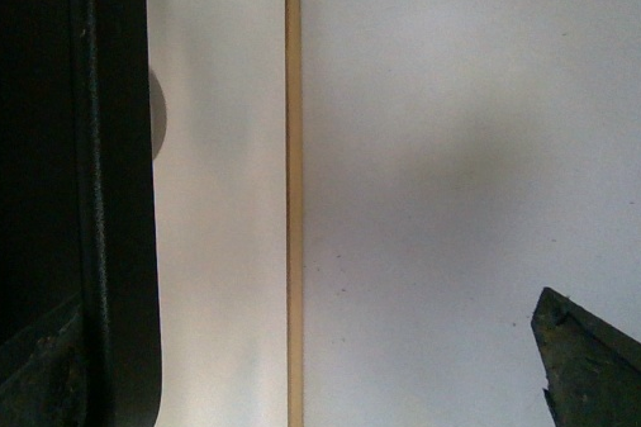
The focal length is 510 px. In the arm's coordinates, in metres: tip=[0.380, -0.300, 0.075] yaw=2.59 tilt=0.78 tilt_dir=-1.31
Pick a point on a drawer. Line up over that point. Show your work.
Drawer: at (222, 214)
Spot straight below the gripper: (475, 251)
Error right in the image ≈ -0.076 m
Error up in the image ≈ 0.013 m
Image right, in the arm's axes = (cos(yaw), sin(yaw)) = (cos(2.59), sin(2.59)) = (-0.852, 0.524)
Image up, in the arm's axes = (-sin(yaw), cos(yaw)) = (-0.524, -0.852)
Move = error right * image right + error up * image up = -0.076 * (-0.852, 0.524) + 0.013 * (-0.524, -0.852) = (0.058, -0.051) m
Goal = tip + move = (0.380, -0.300) + (0.058, -0.051) = (0.438, -0.351) m
Distance to move = sqrt(0.058^2 + (-0.051)^2) = 0.077 m
Lined up before the move (within 0.02 m)? 0.077 >= 0.02, so no
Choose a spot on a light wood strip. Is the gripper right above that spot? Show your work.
Light wood strip: at (293, 214)
Spot straight below the gripper: (475, 251)
Error right in the image ≈ -0.080 m
Error up in the image ≈ 0.012 m
Image right, in the arm's axes = (cos(yaw), sin(yaw)) = (cos(2.59), sin(2.59)) = (-0.852, 0.524)
Image up, in the arm's axes = (-sin(yaw), cos(yaw)) = (-0.524, -0.852)
Move = error right * image right + error up * image up = -0.080 * (-0.852, 0.524) + 0.012 * (-0.524, -0.852) = (0.062, -0.052) m
Goal = tip + move = (0.380, -0.300) + (0.062, -0.052) = (0.442, -0.352) m
Distance to move = sqrt(0.062^2 + (-0.052)^2) = 0.081 m
Lined up (within 0.02 m)? 0.081 >= 0.02, so no
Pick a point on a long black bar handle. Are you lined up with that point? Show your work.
Long black bar handle: at (100, 151)
Spot straight below the gripper: (475, 251)
Error right in the image ≈ -0.019 m
Error up in the image ≈ 0.027 m
Image right, in the arm's axes = (cos(yaw), sin(yaw)) = (cos(2.59), sin(2.59)) = (-0.852, 0.524)
Image up, in the arm's axes = (-sin(yaw), cos(yaw)) = (-0.524, -0.852)
Move = error right * image right + error up * image up = -0.019 * (-0.852, 0.524) + 0.027 * (-0.524, -0.852) = (0.002, -0.033) m
Goal = tip + move = (0.380, -0.300) + (0.002, -0.033) = (0.382, -0.333) m
Distance to move = sqrt(0.002^2 + (-0.033)^2) = 0.033 m
Lined up (within 0.02 m)? 0.033 >= 0.02, so no
